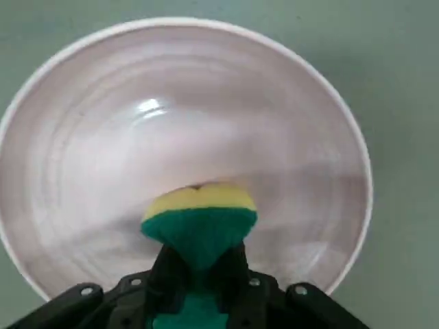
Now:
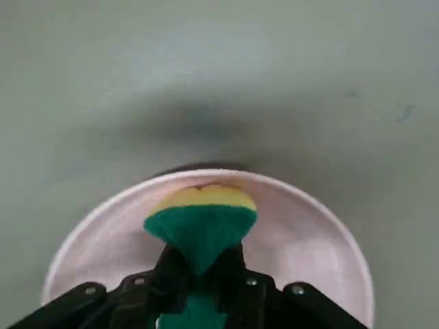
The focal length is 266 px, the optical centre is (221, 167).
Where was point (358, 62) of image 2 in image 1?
out of view
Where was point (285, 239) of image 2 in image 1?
[276, 135]
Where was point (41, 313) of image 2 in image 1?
on the gripper
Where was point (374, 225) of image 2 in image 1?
[382, 131]
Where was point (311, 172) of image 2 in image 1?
[315, 54]
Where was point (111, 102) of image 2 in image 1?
out of view
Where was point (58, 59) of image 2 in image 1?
out of view
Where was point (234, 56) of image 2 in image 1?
out of view
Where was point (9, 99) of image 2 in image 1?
out of view
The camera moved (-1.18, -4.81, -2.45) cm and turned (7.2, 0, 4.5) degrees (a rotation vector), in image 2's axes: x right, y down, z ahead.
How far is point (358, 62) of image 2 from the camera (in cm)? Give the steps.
Same point in image 1: out of view, so can't triangulate
Estimated depth ≈ 15.4 cm
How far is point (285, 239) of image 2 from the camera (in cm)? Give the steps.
Same point in image 1: (276, 135)
Lens distortion: small
Corrected for the turn = (276, 135) rotated by (-7.2, 0, -4.5) degrees = (274, 164)
Parallax in y = 164 - 239 = -75 px
Pixels from centre = 164 - 167 = -3 px
Depth = (focal length · move down - pixels from centre · move ahead) / parallax = (266 · (-4.81) - (-3) · (-2.45)) / (-75) = (-1279.46 - 7.35) / (-75) = -1286.81 / (-75) = 17.2 cm
